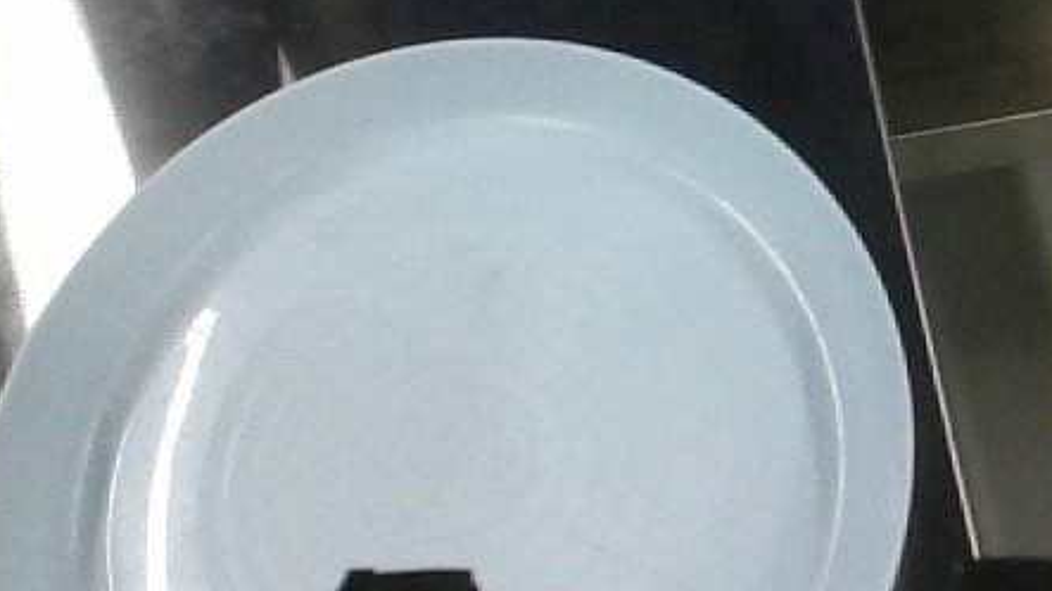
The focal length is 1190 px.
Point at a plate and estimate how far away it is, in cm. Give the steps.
Position in the image: (509, 312)
Opposite edges: (13, 370), (891, 578)
Span in pixels = sqrt((891 - 13)^2 + (578 - 370)^2) = 902 px
Real span: about 18.4 cm
Depth = focal length * real span / span in pixels = 1190 * 18.4 / 902 = 24.3 cm
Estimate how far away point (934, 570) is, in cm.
23.1
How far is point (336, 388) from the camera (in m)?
0.259
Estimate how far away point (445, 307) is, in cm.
26.3
